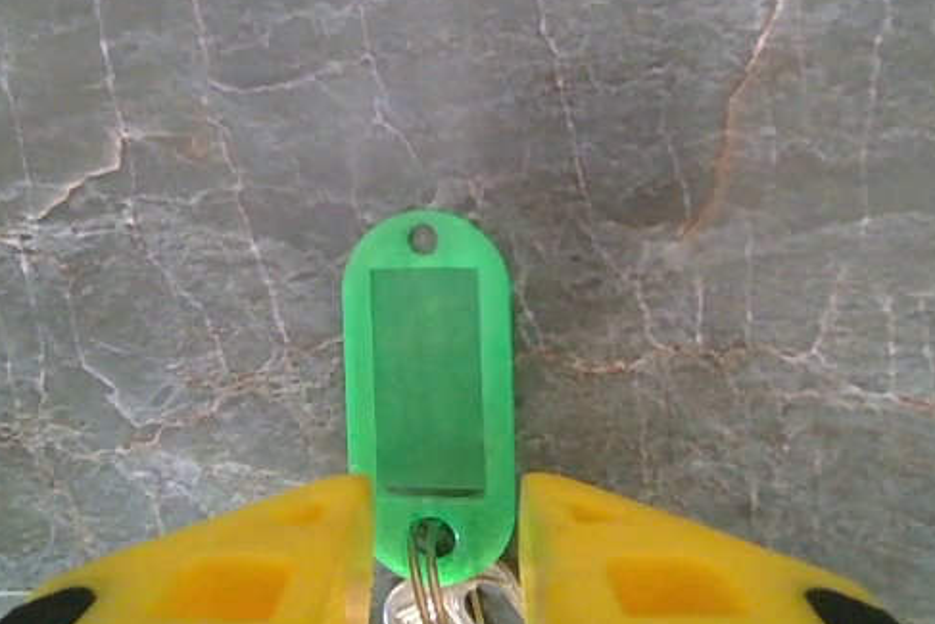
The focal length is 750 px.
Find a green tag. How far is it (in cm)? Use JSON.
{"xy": [427, 384], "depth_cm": 9.9}
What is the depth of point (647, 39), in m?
0.090
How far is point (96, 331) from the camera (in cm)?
10.8
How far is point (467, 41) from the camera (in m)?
0.094
